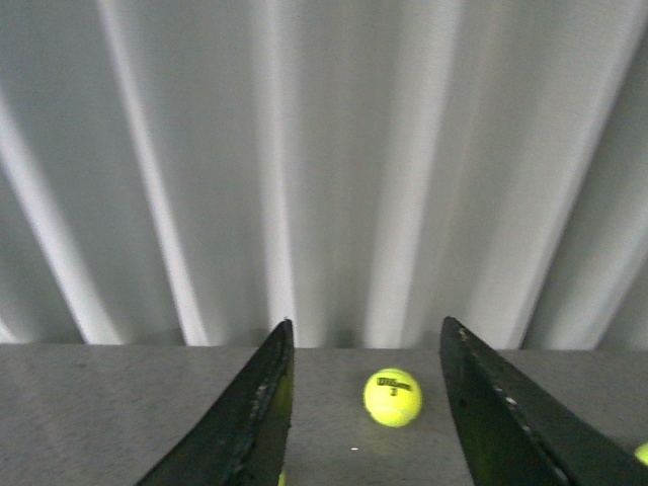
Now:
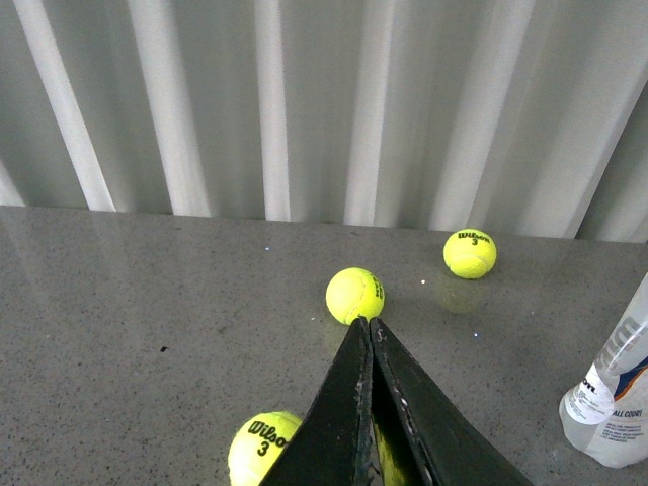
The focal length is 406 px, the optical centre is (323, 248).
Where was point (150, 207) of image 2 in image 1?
[59, 332]
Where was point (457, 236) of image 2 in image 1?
[375, 381]
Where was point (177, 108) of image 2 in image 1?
[65, 250]
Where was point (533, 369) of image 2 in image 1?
out of view
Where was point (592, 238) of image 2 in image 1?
[538, 347]
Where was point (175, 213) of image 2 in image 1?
[86, 340]
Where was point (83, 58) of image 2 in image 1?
out of view
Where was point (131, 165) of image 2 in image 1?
[30, 296]
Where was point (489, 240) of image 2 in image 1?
[411, 386]
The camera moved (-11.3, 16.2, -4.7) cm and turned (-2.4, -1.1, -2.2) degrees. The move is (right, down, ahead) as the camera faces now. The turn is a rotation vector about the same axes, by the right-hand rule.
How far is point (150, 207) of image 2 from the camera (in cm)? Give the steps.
In image 1: (59, 332)
Lens distortion: small
Without the rotation = (59, 332) rotated by (2.4, 1.1, 2.2) degrees = (69, 304)
Parallax in y = 304 − 207 = 97 px
Pixels from centre = 304 − 248 = 56 px
Depth = (focal length × move down − pixels from centre × move ahead) ÷ parallax = (406 × 16.2 − 56 × (-4.7)) ÷ 97 = (6577.2 − (-263.2)) ÷ 97 = 6840.4 ÷ 97 = 70.5 cm
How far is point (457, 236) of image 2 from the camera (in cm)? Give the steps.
In image 1: (375, 381)
Lens distortion: small
Without the rotation = (375, 381) rotated by (2.4, 1.1, 2.2) degrees = (377, 365)
Parallax in y = 365 − 236 = 129 px
Pixels from centre = 365 − 248 = 117 px
Depth = (focal length × move down − pixels from centre × move ahead) ÷ parallax = (406 × 16.2 − 117 × (-4.7)) ÷ 129 = (6577.2 − (-549.9)) ÷ 129 = 7127.1 ÷ 129 = 55.2 cm
